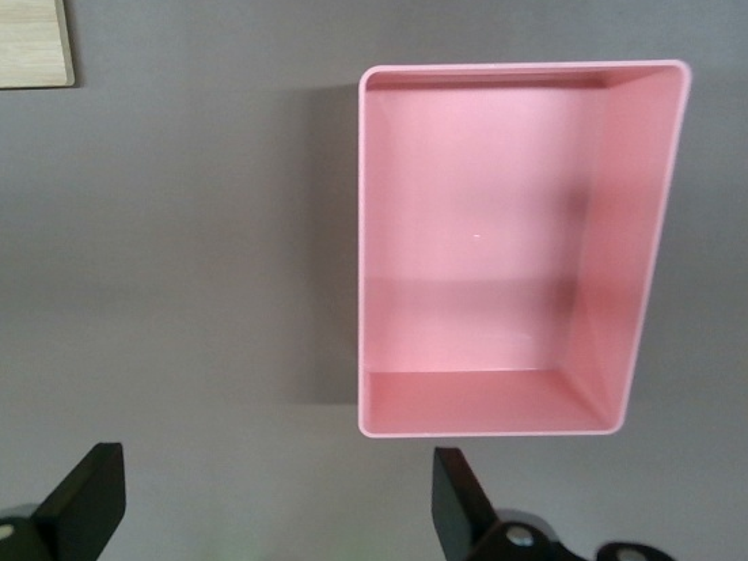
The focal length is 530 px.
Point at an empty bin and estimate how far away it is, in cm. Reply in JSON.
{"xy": [477, 237], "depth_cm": 51.9}
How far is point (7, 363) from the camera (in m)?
0.573
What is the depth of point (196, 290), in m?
0.543
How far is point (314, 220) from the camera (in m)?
0.518
